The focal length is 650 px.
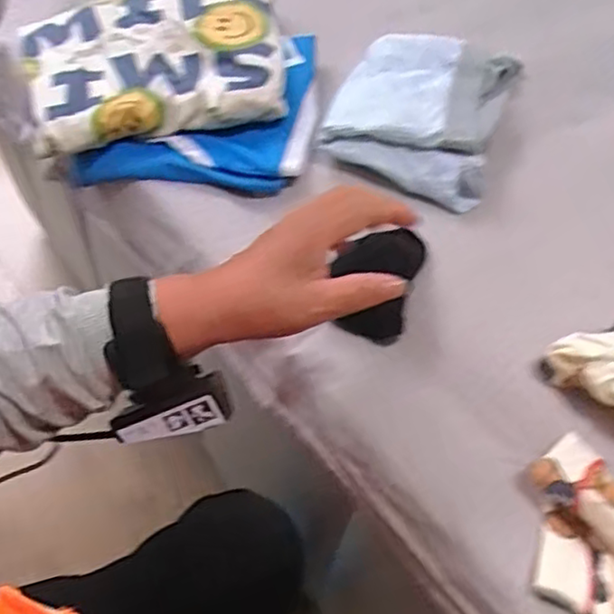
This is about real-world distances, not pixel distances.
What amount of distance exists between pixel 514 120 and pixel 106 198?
40.3 cm

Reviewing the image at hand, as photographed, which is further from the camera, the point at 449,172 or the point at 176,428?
the point at 449,172

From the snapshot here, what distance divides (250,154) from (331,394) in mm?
240

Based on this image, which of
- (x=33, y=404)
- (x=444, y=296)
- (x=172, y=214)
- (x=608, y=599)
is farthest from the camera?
(x=172, y=214)

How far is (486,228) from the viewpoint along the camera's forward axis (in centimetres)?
55.5

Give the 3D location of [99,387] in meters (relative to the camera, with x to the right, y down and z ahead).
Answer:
(-0.114, 0.044, 0.358)

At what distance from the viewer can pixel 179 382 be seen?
38.1 centimetres

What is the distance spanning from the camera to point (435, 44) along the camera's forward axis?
0.669 m

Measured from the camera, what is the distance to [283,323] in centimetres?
37.2

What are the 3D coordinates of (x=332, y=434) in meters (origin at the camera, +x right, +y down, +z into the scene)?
(0.018, 0.091, 0.462)

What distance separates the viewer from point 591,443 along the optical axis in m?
0.449

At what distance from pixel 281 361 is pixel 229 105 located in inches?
9.98

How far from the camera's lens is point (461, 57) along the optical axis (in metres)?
0.649

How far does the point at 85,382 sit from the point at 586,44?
764 mm

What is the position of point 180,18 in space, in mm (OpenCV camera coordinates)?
(-126, -287, 639)

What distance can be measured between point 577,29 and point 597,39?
0.029 metres

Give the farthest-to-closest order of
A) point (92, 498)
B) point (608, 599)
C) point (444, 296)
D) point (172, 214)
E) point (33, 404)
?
point (92, 498) → point (172, 214) → point (444, 296) → point (608, 599) → point (33, 404)

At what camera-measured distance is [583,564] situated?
39.6cm

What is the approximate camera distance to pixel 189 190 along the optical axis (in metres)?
0.574

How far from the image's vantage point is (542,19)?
826 mm

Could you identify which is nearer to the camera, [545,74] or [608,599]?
[608,599]

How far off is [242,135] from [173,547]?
362 mm

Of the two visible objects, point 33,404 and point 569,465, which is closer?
point 33,404
